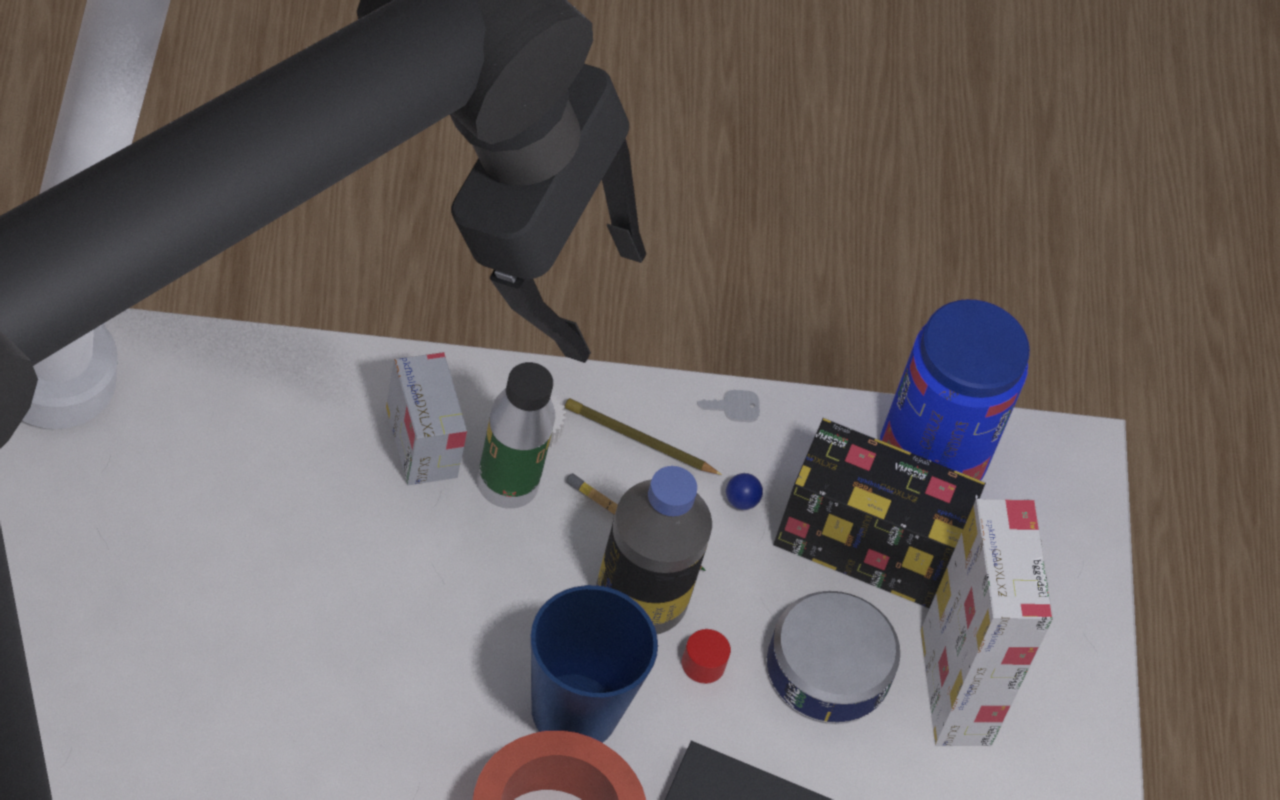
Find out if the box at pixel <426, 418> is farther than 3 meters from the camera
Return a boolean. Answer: false
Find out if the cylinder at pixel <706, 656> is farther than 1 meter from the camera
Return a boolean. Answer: true
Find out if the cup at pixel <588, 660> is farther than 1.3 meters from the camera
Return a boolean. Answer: true
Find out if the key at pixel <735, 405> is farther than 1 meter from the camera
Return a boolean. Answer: true
